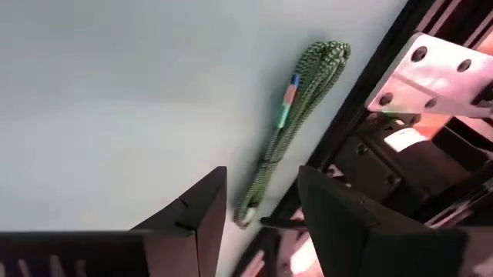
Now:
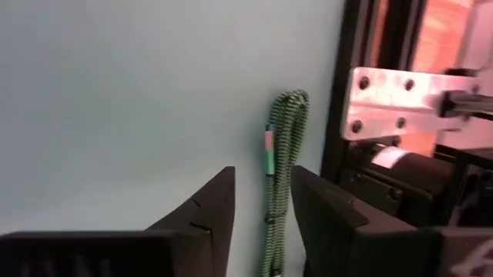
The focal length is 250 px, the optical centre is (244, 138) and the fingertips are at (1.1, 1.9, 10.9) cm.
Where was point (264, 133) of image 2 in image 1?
[287, 86]
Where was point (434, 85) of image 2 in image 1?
[487, 71]
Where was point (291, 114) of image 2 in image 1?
[324, 71]
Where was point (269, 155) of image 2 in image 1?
[284, 110]
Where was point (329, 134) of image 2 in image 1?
[351, 96]
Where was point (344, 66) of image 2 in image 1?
[406, 27]
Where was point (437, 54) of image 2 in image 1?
out of view
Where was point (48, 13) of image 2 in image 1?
out of view
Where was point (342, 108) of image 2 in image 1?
[380, 77]
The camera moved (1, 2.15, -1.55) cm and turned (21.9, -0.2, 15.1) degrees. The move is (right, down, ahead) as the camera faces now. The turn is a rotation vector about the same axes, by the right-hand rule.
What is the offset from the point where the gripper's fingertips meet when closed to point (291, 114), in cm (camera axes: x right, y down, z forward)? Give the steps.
Match in image 1: (324, 71)
Lens distortion: small
Corrected for the turn = (324, 71) rotated by (-21.9, 0.2, -15.1) degrees = (315, 149)
Disparity in y = 149 − 114 = 35 px
Pixels from centre = 149 − 138 = 11 px
Depth = (focal length × move down − pixels from centre × move ahead) / disparity = (250 × 2.15 − 11 × (-1.55)) / 35 = (537.5 − (-17.05)) / 35 = 554.55 / 35 = 15.8 cm
Right of the camera = (x − centre x) × depth / focal length = (291 − 244) × 15.8 / 250 = 3.0 cm
Down from the camera = (y − centre y) × depth / focal length = (114 − 138) × 15.8 / 250 = -1.5 cm
From the fingertips = (right, down, depth) − fingertips = (3.0, -1.5, 15.8) − (1.1, 1.9, 10.9) = (1.9, -3.4, 4.9) cm
Between the fingers? no
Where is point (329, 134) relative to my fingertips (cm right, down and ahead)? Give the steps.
Match in image 1: (351, 96)
Lens distortion: small
Corrected for the turn = (351, 96) rotated by (-21.9, 0.2, -15.1) degrees = (349, 165)
Disparity in y = 165 − 134 = 31 px
Pixels from centre = 165 − 138 = 27 px
Depth = (focal length × move down − pixels from centre × move ahead) / disparity = (250 × 2.15 − 27 × (-1.55)) / 31 = (537.5 − (-41.85)) / 31 = 579.35 / 31 = 18.7 cm
Right of the camera = (x − centre x) × depth / focal length = (329 − 244) × 18.7 / 250 = 6.4 cm
Down from the camera = (y − centre y) × depth / focal length = (134 − 138) × 18.7 / 250 = -0.3 cm
From the fingertips = (right, down, depth) − fingertips = (6.4, -0.3, 18.7) − (1.1, 1.9, 10.9) = (5.3, -2.2, 7.8) cm
Between the fingers? no
